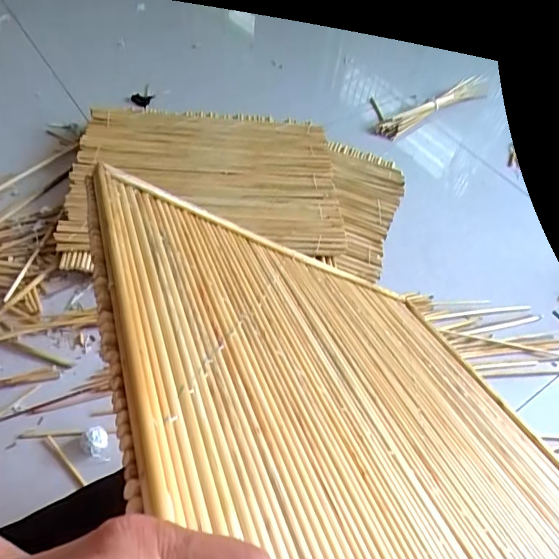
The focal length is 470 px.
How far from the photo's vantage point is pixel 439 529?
257mm

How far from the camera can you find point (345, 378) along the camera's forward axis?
333 millimetres

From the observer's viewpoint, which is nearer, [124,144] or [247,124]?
[124,144]

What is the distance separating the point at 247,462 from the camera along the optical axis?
212 millimetres

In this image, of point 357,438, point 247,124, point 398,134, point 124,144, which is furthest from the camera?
point 398,134

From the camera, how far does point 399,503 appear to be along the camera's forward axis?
0.839 ft

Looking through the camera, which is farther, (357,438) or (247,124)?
(247,124)

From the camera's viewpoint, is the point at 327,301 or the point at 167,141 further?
the point at 167,141

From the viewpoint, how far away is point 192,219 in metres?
0.395

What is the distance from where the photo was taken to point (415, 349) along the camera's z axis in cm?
47.2

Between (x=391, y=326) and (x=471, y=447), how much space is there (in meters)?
0.153

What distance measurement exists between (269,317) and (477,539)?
7.32 inches

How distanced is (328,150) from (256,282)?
2.680 ft

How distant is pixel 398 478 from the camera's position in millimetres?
273

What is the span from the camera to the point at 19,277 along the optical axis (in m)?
0.777

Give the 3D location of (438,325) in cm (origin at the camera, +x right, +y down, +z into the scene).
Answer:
(29.3, 8.5, 86.1)

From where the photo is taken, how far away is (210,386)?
0.784ft

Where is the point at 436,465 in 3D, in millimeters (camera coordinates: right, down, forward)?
(104, 123, 309)

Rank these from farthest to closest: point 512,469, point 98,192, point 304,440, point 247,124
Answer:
point 247,124
point 512,469
point 98,192
point 304,440

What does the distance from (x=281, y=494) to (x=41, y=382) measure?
61.7 centimetres

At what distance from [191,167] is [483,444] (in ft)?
2.531

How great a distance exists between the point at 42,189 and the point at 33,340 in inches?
11.88

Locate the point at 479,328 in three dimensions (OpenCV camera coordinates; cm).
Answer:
(37.2, 9.0, 87.0)
